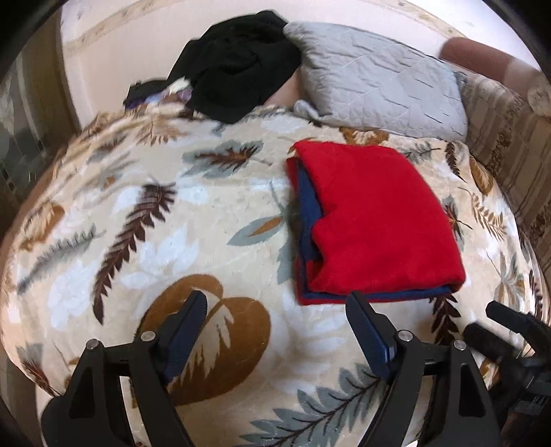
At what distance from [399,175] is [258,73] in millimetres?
439

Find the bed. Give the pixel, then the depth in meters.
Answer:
(165, 213), 0.245 meters

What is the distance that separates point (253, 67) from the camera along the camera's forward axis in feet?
1.375

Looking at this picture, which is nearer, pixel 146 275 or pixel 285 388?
pixel 285 388

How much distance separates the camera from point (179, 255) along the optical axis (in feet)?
0.685

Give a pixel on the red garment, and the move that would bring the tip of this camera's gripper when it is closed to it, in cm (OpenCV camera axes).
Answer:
[375, 220], offset (10.1, -5.1, 6.5)

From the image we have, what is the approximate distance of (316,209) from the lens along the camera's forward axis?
0.208 m

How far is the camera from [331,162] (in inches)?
9.65

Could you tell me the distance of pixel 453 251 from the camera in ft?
0.577

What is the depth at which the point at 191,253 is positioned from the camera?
21.2 cm

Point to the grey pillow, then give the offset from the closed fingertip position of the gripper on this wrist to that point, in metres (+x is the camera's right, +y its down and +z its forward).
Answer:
(375,86), offset (0.242, -0.396, 0.240)

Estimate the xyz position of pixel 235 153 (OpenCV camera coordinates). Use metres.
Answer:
(-0.069, -0.146, 0.345)

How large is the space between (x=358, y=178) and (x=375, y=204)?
42mm

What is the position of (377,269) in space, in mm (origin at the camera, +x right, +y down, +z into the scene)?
(88, 28, 166)

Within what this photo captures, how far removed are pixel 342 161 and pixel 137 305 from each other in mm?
287

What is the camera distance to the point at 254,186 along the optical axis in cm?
28.6

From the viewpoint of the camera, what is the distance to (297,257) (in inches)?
8.54

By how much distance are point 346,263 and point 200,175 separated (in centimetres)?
24.3

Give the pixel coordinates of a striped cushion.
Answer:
(510, 144)

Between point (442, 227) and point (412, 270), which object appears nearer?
point (412, 270)

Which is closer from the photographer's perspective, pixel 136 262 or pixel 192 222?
pixel 136 262
